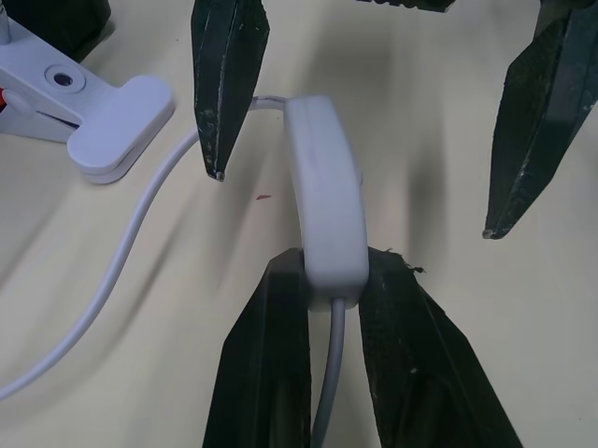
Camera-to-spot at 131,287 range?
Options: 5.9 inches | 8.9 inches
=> 5.9 inches
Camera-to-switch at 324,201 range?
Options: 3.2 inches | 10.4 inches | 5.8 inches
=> 3.2 inches
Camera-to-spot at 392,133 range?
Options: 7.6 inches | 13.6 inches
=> 7.6 inches
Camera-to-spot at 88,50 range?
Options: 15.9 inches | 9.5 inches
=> 9.5 inches
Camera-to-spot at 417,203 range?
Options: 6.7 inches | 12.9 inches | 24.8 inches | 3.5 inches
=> 6.7 inches
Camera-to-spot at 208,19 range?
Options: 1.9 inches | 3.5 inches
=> 3.5 inches
